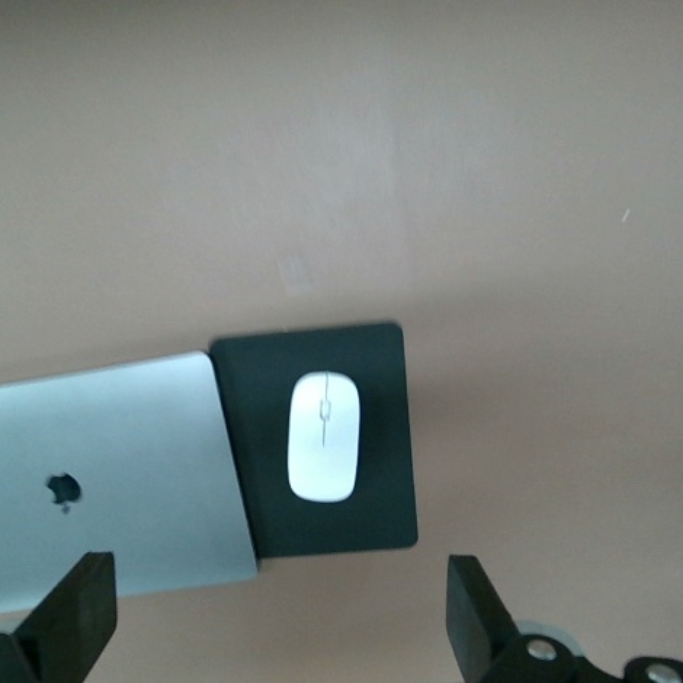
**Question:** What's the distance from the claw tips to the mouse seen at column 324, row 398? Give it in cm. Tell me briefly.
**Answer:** My estimate: 30.7 centimetres.

